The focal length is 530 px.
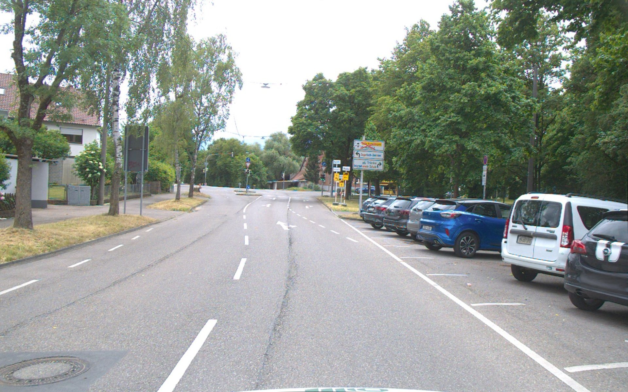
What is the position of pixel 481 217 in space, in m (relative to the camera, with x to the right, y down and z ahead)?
(4.28, 0.63, 13.95)

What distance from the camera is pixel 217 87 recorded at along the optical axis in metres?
47.4

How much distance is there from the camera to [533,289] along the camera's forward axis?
906 centimetres

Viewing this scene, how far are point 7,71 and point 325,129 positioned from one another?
41.8 meters

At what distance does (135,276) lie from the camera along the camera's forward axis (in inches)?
386

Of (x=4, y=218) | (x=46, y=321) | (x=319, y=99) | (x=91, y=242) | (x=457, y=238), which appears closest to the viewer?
(x=46, y=321)

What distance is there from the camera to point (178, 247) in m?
14.9

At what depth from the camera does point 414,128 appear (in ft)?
91.3

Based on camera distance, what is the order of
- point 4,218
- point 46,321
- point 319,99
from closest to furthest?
1. point 46,321
2. point 4,218
3. point 319,99

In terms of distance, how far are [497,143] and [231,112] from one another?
80.7ft

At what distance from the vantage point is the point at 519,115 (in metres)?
28.6

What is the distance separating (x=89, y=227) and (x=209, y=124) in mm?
26900

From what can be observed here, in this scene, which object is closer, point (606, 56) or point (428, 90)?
point (606, 56)

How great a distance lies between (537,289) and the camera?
29.8ft

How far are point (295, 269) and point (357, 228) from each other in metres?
11.3

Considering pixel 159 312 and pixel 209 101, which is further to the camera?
pixel 209 101

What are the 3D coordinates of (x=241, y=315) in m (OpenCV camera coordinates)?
(-0.99, 1.50, 6.77)

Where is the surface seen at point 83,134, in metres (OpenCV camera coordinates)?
(-22.39, -5.34, 50.27)

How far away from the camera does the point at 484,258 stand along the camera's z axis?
547 inches

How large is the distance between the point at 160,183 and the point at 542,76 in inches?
1395

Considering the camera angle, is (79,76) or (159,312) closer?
(159,312)

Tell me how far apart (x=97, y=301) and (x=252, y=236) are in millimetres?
10514

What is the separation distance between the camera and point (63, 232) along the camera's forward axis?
610 inches
